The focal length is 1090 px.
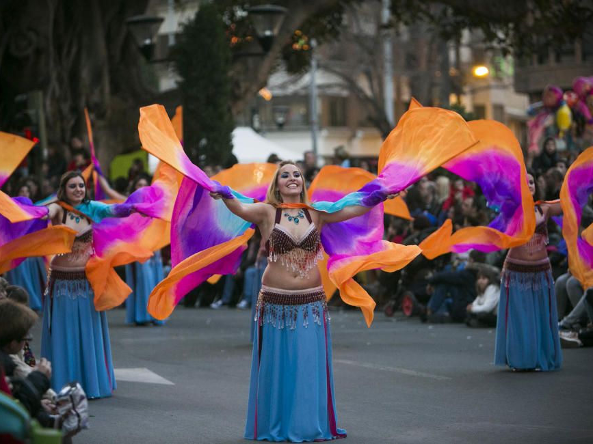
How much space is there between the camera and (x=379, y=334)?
1386 centimetres

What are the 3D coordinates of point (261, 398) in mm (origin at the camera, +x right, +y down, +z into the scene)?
(-243, 1229, 7564)

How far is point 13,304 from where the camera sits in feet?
17.7

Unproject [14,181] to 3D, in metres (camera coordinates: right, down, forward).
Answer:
(-4.94, -0.71, 18.96)

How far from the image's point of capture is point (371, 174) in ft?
32.9

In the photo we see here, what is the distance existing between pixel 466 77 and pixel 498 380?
4005cm

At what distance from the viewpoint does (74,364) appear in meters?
9.47

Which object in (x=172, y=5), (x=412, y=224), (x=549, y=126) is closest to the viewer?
(x=412, y=224)

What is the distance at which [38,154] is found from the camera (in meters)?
18.3

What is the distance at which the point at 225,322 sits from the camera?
15.8 meters

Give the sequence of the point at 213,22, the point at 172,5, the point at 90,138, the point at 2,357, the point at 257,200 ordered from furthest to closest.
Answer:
the point at 172,5, the point at 213,22, the point at 90,138, the point at 257,200, the point at 2,357

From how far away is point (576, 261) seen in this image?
10.4 metres

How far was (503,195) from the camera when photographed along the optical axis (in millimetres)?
10093

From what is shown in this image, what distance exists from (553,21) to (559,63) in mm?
20882

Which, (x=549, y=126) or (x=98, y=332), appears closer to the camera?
(x=98, y=332)

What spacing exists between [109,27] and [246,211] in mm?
12819

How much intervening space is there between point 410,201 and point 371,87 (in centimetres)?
2268

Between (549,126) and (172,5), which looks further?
(172,5)

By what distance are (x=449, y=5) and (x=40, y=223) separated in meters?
12.0

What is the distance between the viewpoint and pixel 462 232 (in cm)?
985

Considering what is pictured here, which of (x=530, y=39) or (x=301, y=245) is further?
(x=530, y=39)

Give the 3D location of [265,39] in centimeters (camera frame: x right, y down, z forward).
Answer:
(-51, -304, 1806)

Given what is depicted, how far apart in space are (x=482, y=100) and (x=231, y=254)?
5362 centimetres
